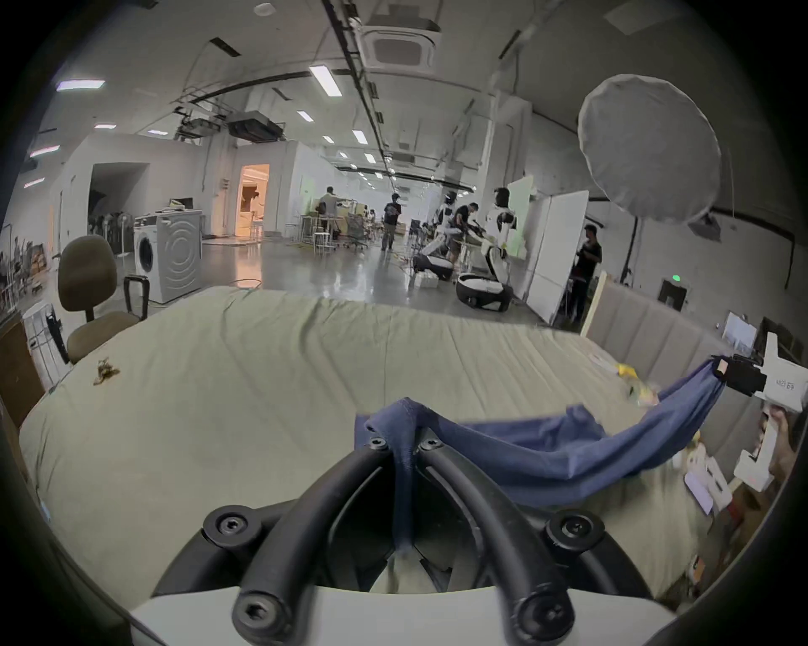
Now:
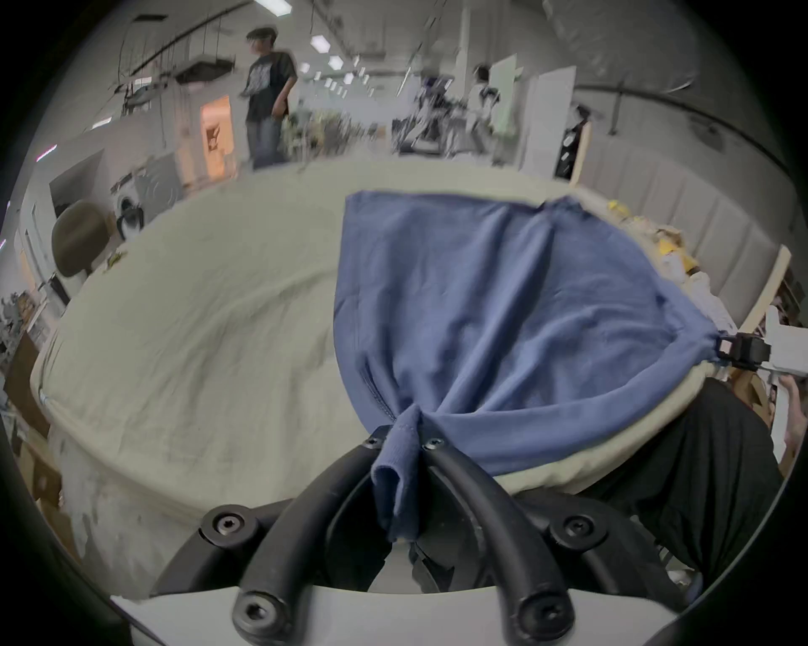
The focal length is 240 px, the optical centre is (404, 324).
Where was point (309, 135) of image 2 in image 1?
[333, 225]
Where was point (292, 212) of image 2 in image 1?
[286, 461]
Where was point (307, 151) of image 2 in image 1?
[329, 241]
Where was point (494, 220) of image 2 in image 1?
hidden
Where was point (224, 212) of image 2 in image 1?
[215, 395]
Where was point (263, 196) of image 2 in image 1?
[258, 384]
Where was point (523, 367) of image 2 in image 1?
out of view
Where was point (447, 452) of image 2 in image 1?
on the gripper
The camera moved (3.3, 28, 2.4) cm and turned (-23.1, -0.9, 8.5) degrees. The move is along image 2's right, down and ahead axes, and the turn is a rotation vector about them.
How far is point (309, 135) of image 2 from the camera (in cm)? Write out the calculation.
In image 1: (333, 225)
Lens distortion: too large to triangulate
Depth ≈ 431.6 cm
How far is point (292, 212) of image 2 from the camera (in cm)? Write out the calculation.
In image 1: (286, 461)
Lens distortion: too large to triangulate
Depth ≈ 33.6 cm
